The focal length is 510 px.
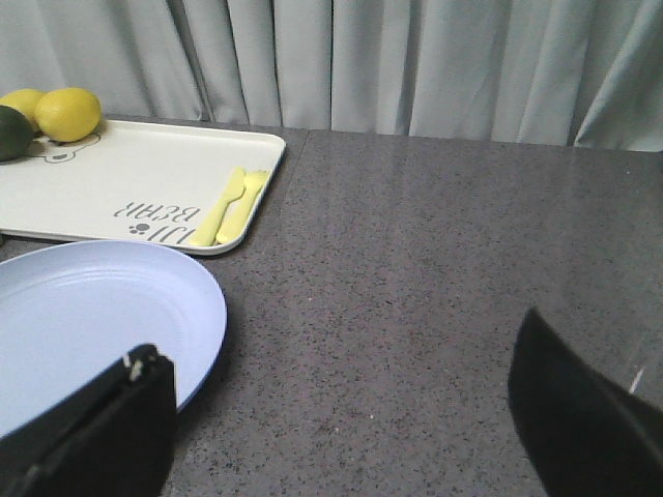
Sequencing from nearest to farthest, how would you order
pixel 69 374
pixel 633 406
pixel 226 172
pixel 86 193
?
pixel 633 406 → pixel 69 374 → pixel 86 193 → pixel 226 172

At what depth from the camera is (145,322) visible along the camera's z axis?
40.6cm

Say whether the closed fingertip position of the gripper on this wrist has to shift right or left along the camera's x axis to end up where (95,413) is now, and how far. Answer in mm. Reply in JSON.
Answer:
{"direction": "left", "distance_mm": 41}

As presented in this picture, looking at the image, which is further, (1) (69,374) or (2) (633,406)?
(1) (69,374)

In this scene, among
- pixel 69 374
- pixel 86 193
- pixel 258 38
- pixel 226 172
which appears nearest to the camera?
pixel 69 374

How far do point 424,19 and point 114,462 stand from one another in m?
0.645

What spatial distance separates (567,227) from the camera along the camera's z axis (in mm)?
541

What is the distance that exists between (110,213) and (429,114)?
0.430 metres

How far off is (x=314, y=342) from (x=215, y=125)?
44.7cm

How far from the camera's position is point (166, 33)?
676 millimetres

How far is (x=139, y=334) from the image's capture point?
1.300 ft

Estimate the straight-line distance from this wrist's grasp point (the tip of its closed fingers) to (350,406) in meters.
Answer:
0.248

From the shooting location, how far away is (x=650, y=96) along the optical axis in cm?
67.3

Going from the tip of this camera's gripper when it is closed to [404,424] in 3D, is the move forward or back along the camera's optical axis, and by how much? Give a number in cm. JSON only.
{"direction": "forward", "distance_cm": 22.3}

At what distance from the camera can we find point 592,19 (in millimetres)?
613

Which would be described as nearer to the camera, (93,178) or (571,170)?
(93,178)

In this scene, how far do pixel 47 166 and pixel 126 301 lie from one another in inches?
11.29

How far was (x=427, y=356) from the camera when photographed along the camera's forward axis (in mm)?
388

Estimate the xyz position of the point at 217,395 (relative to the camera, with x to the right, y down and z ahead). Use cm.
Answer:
(-7.7, 11.0, 35.5)

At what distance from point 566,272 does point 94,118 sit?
0.592 metres

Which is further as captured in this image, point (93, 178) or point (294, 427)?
point (93, 178)

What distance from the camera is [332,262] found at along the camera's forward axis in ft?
1.577

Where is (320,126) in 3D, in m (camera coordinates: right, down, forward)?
(-0.011, -0.159, 0.738)

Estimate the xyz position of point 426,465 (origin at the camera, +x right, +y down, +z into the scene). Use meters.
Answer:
(0.060, 0.141, 0.316)

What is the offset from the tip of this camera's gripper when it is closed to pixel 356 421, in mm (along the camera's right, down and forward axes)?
(16, 91, 223)

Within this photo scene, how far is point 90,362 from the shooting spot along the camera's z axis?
1.230 ft

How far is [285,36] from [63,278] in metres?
0.414
